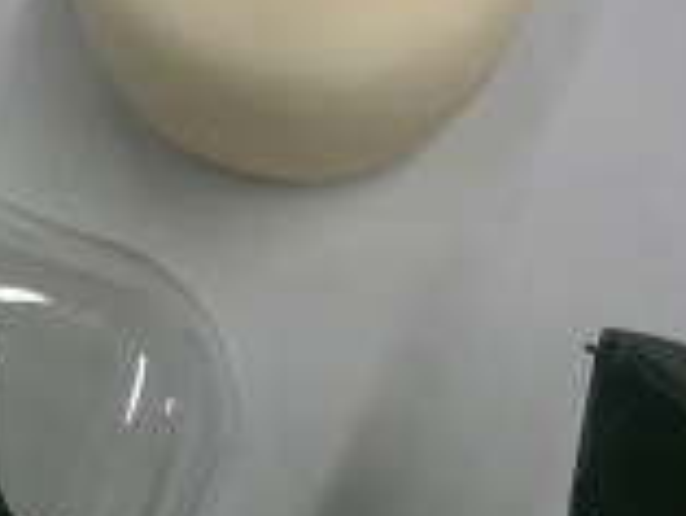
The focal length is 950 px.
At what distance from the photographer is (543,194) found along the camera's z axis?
0.160 m

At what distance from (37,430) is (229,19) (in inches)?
2.70

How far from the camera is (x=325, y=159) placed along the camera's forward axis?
5.52 inches

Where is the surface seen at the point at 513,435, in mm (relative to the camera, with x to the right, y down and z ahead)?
(25, 27, 148)

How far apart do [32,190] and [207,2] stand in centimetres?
5.0

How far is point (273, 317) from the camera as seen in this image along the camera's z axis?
0.494 feet

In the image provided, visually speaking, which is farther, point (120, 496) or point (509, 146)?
point (509, 146)

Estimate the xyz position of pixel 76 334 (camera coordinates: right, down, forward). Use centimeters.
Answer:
(-4.3, 1.2, 14.7)

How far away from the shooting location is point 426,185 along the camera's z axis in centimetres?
15.9

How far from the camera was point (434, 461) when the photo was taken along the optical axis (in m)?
0.146

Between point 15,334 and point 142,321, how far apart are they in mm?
21

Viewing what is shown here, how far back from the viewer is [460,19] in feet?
0.418

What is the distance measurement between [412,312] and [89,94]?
65 mm

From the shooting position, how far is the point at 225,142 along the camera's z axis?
0.137 meters

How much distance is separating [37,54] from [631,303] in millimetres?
105

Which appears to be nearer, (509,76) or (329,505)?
(329,505)

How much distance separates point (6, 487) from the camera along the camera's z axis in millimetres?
139

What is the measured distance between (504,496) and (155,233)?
0.068 m

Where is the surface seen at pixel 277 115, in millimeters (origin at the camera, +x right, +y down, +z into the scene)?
(-9, -19, 128)

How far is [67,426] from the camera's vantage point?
0.468ft

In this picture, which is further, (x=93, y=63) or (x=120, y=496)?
(x=93, y=63)
